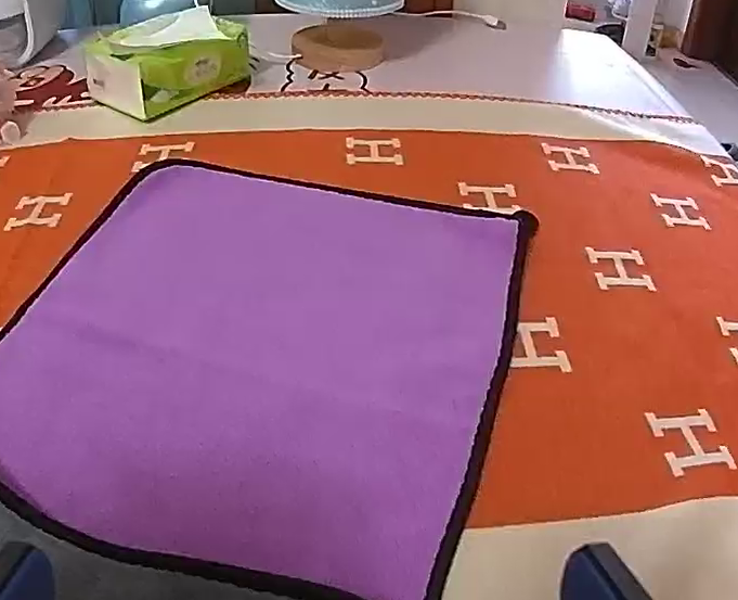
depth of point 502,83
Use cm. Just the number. 66.8
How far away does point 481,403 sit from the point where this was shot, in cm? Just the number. 35.3
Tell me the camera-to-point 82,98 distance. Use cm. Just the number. 61.3
